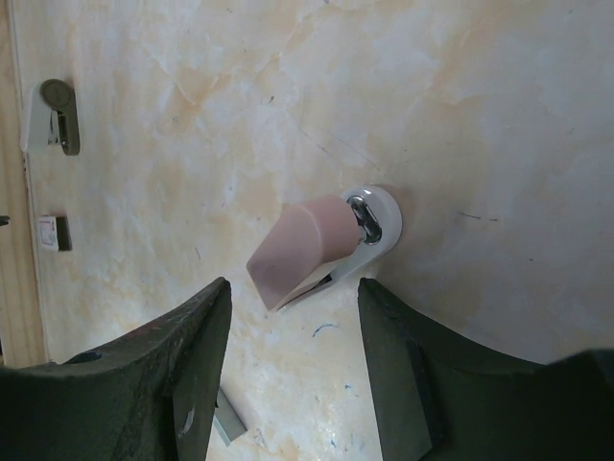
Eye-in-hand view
Looking through the camera, the pink stapler located at (312, 249) is about five inches away.
Looking through the camera, the surface at (409, 48) is about five inches away.
Looking through the camera, the surface at (216, 274) is about nine inches away.
Looking through the camera, the surface at (199, 150) is about nine inches away.
Looking through the camera, the surface at (516, 302) is about five inches away.
Looking through the camera, the surface at (223, 230) is about eight inches away.
Between the surface at (131, 420) and the surface at (134, 231), the nearer to the camera turns out to be the surface at (131, 420).
The surface at (516, 302) and the surface at (223, 230) are six inches apart.
